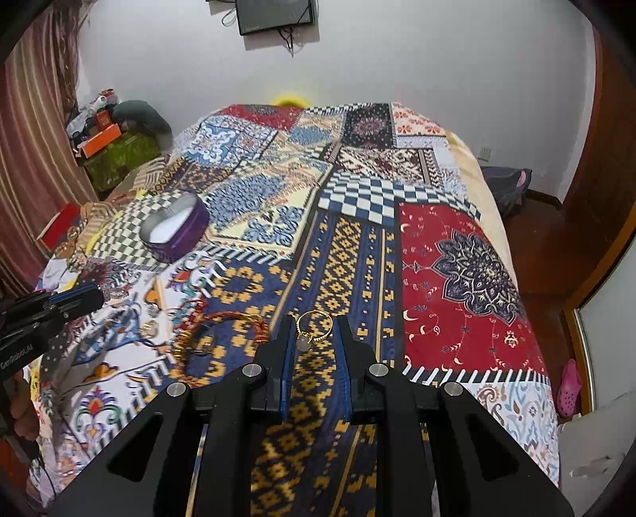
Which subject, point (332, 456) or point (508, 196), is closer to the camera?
point (332, 456)

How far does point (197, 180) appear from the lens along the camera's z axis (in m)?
0.473

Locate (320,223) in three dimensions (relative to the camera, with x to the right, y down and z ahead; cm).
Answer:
(1.1, -3.9, 24.6)

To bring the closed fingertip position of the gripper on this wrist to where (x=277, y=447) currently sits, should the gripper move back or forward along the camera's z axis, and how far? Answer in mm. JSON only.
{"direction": "back", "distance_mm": 31}

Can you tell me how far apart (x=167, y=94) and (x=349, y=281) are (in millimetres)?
1787

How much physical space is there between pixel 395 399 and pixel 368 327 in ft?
0.339

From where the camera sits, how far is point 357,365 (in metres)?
0.083

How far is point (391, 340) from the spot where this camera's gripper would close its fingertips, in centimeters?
5.8

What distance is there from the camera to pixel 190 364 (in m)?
0.139

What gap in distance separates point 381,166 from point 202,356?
16.01 inches

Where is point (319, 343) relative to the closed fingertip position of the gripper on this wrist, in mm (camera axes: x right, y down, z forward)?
(5, 15, 21)

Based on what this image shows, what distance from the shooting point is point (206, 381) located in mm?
129

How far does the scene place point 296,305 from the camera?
177 millimetres

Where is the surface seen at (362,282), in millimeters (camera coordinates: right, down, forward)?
(43, 16, 198)

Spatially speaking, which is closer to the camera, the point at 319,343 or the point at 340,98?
the point at 319,343

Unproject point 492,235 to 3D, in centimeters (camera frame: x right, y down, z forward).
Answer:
(31.3, -4.6, 33.3)

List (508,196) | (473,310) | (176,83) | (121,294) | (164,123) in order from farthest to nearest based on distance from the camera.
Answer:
1. (164,123)
2. (176,83)
3. (508,196)
4. (121,294)
5. (473,310)

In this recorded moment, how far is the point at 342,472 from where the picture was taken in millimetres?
96

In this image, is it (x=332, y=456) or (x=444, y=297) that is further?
(x=444, y=297)

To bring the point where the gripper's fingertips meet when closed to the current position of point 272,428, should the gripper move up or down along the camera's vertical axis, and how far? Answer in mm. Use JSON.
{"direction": "down", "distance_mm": 47}

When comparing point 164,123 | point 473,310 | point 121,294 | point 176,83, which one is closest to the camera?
point 473,310

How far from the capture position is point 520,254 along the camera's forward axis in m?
0.999

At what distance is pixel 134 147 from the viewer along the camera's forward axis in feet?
3.957

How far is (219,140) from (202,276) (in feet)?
1.584

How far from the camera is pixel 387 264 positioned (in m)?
0.211

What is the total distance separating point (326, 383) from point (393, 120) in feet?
2.162

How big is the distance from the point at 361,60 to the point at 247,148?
3.228ft
